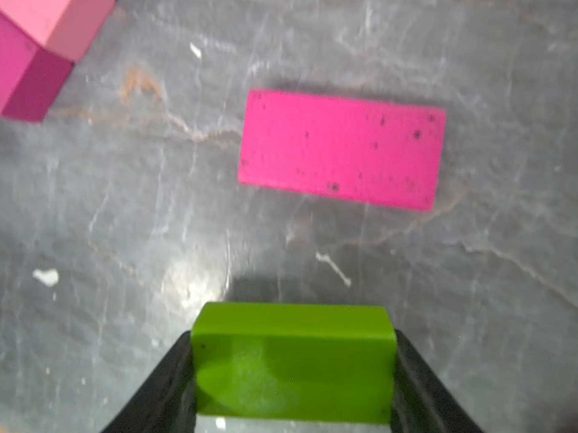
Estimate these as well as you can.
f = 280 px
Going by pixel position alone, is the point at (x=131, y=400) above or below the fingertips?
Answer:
In the picture, the point at (x=131, y=400) is below the fingertips.
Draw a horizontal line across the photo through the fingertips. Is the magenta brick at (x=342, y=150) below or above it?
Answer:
In the photo, the magenta brick at (x=342, y=150) is above the fingertips.
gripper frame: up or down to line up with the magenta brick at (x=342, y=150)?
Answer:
Move the gripper up.
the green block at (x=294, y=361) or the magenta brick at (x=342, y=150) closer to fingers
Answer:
Should be the green block.
